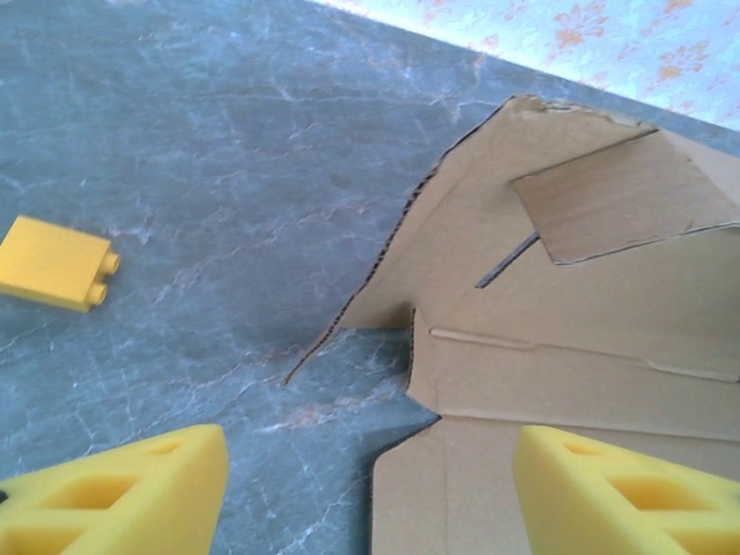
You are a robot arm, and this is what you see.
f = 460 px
In the pointing direction, the distance still to close between the jaws and the small yellow block seen at (52, 264) is 107 millimetres.
